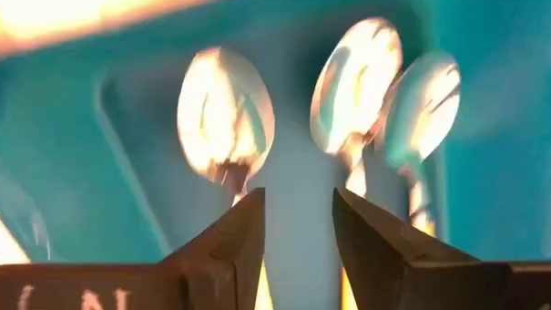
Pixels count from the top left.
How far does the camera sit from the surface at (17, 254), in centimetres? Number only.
15.8
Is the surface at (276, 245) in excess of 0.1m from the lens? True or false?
True.
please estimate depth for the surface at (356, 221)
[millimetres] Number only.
83
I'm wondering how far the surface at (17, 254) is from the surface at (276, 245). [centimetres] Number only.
13.9
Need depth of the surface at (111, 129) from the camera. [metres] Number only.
0.143
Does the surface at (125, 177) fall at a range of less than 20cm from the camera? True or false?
True.
